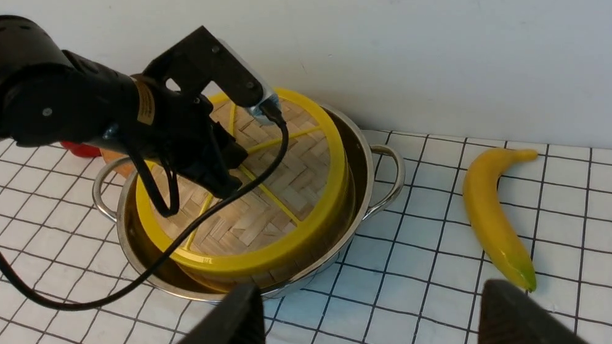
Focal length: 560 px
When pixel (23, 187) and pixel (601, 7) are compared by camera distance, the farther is pixel (23, 187).
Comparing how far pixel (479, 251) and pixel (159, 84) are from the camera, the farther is pixel (479, 251).
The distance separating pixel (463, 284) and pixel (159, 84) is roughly 13 inches.
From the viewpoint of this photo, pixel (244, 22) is 23 inches away.
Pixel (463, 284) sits 21 inches from the camera.
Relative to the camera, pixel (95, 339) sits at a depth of 23 inches.
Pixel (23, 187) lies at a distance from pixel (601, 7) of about 27 inches.
